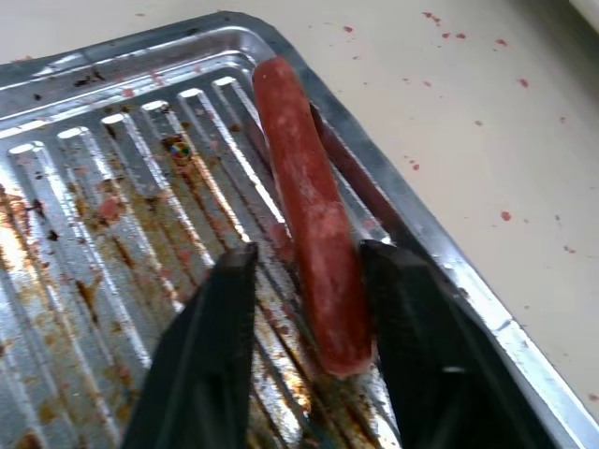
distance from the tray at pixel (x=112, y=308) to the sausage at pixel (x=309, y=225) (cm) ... 5.5
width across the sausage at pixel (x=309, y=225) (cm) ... 1.6
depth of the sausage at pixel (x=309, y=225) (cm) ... 9.6
